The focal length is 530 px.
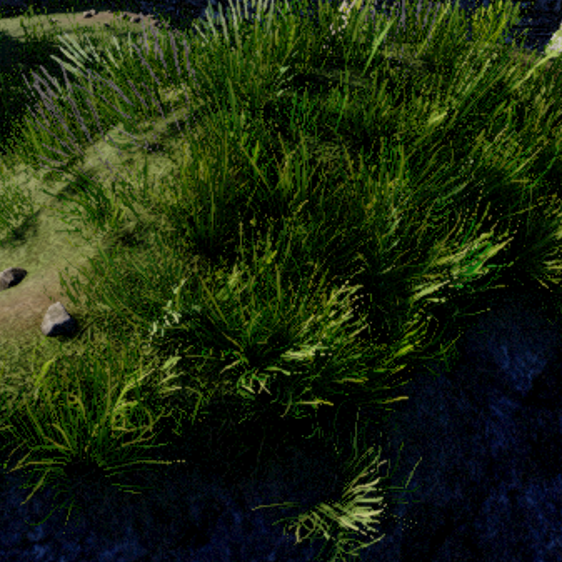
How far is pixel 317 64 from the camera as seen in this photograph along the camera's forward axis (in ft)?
21.1

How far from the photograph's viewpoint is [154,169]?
511 centimetres

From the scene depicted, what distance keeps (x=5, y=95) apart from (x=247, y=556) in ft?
34.4

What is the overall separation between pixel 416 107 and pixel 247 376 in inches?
129

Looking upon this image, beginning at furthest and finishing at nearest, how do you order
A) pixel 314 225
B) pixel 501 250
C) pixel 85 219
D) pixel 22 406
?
pixel 501 250 → pixel 85 219 → pixel 314 225 → pixel 22 406

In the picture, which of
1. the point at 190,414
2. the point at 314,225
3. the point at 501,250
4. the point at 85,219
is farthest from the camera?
the point at 501,250

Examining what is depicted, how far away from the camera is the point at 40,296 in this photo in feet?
14.0

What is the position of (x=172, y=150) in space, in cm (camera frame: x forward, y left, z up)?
(486, 101, 116)

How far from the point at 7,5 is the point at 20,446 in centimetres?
1948

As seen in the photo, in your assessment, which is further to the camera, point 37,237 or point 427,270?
point 37,237

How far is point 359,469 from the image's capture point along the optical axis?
12.9 feet

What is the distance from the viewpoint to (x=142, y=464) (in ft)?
11.5

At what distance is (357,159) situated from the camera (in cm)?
515

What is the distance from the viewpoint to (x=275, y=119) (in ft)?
17.5

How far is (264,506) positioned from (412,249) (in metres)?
2.36

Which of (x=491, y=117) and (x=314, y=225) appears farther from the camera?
(x=491, y=117)

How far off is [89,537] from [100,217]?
2.75 meters

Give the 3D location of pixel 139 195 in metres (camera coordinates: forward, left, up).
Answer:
(4.91, 1.33, 0.77)

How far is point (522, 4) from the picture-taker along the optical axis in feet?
50.8

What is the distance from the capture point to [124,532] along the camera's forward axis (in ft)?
11.0

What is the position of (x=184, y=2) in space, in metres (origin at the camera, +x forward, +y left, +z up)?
(19.32, 3.52, 9.79)

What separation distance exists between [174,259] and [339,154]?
186cm

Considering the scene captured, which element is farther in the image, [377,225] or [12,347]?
[377,225]
